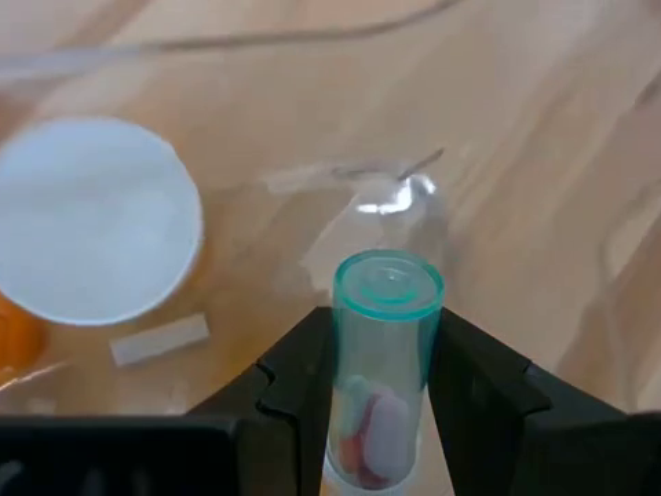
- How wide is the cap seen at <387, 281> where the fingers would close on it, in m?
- 0.023 m.
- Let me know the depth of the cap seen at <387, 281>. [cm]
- 9.5 cm.
